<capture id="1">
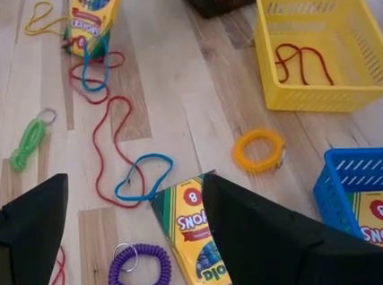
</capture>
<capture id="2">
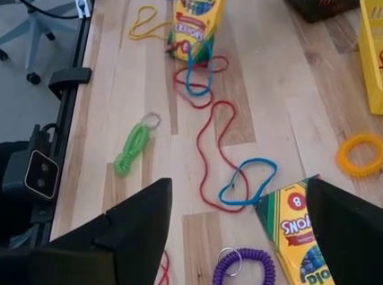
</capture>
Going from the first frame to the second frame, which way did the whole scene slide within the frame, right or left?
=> right
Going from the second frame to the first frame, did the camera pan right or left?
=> right
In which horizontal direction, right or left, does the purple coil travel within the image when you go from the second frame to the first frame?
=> left
